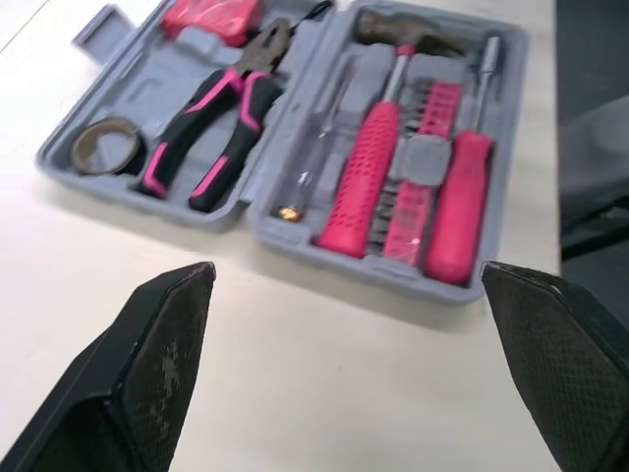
the pink screwdriver @ (x=462, y=206) depth (from camera): 7.7 in
farther target (the pink-handled hammer @ (x=378, y=158), the spot at (x=370, y=408)): the pink-handled hammer @ (x=378, y=158)
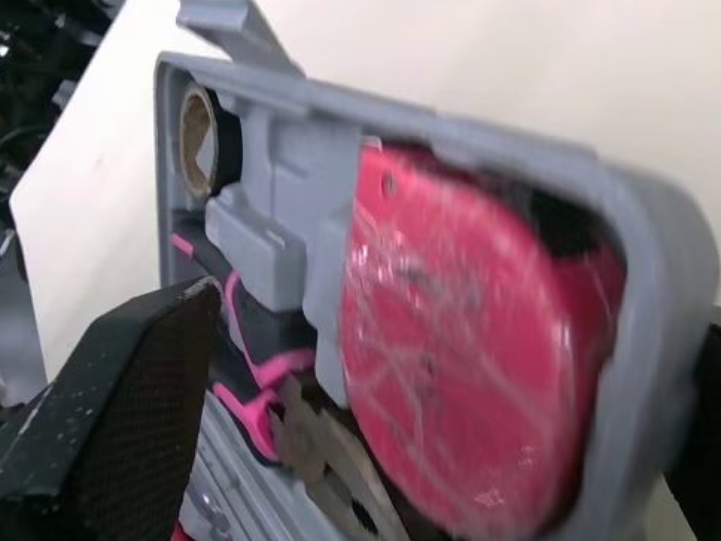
the grey plastic tool case @ (x=651, y=248) depth (from camera): 2.4 in
farther target (the spot at (x=291, y=477), the round pink tape measure @ (x=467, y=346)): the spot at (x=291, y=477)
